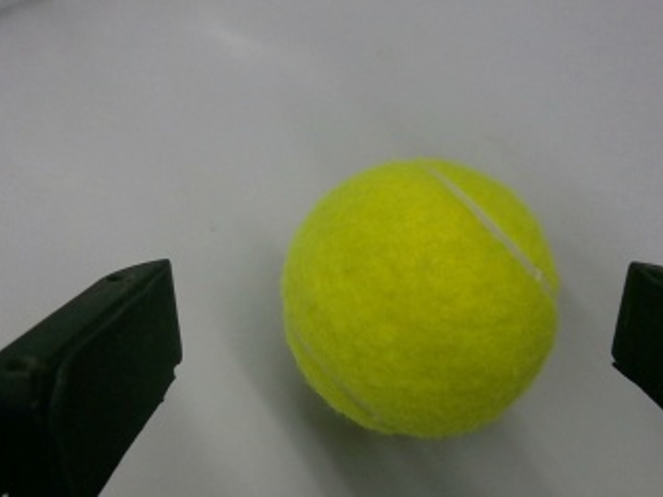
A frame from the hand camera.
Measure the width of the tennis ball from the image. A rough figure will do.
roughly 57 mm
